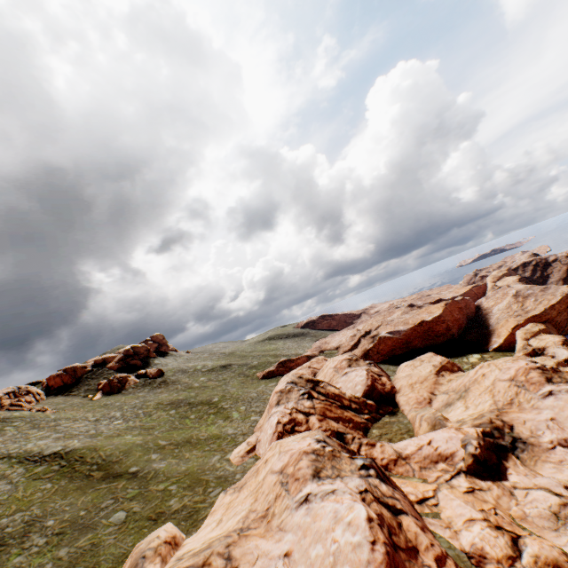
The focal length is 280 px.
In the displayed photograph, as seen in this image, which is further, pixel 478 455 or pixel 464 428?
pixel 464 428

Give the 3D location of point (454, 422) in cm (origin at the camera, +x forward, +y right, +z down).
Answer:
(3100, 1865, 1516)

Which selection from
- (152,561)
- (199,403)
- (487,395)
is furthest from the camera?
(199,403)

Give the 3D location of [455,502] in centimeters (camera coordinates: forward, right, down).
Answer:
(2116, 1279, 1630)

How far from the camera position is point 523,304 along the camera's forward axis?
211ft

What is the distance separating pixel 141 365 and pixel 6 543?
165ft

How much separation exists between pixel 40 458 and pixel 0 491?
4731 mm

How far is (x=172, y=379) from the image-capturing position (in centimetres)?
6397

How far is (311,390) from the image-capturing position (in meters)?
36.2

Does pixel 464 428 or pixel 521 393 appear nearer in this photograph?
pixel 464 428

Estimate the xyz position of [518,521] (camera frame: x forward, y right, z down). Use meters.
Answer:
(19.72, 16.30, 16.48)

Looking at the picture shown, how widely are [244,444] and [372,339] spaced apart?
4136 cm

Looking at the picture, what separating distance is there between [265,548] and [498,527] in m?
14.9

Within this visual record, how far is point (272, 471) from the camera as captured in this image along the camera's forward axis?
2205cm

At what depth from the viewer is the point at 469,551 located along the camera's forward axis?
1783 cm

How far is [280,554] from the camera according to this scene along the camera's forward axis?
15.6 m

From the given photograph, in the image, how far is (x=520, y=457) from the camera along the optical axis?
24812mm

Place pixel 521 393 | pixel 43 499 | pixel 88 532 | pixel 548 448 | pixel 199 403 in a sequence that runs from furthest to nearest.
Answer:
pixel 199 403 → pixel 521 393 → pixel 43 499 → pixel 548 448 → pixel 88 532

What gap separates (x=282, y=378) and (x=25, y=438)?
39.4 meters

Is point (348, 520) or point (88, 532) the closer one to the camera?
point (348, 520)

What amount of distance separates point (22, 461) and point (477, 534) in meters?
43.5

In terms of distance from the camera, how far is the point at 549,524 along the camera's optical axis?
61.5 ft

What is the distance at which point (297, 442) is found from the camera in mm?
23906
